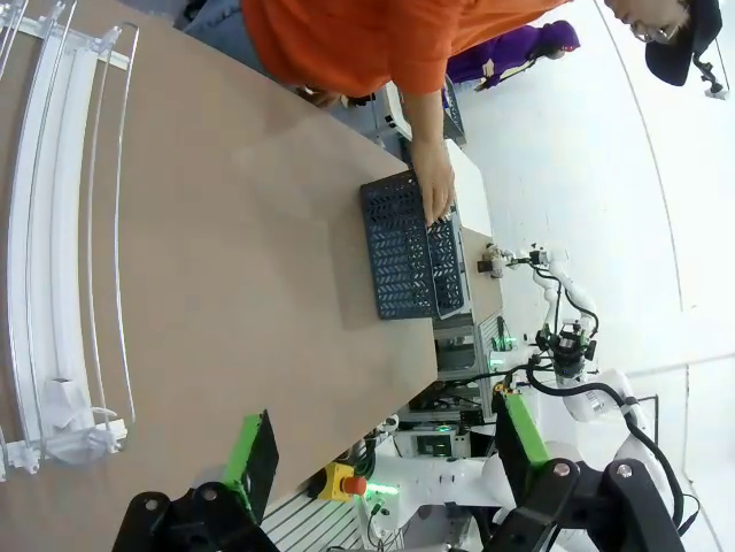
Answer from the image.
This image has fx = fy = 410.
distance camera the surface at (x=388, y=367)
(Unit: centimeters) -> Depth: 84.1 cm.
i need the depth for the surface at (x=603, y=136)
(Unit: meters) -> The depth is 3.969 m.
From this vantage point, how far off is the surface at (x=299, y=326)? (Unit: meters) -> It's 0.583 m away.
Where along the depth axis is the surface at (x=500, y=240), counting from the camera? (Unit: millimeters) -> I'd say 4589 mm.
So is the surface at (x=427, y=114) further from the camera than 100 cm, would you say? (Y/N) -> N
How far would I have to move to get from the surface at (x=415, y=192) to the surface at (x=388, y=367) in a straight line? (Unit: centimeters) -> Straight line: 35.3 cm.
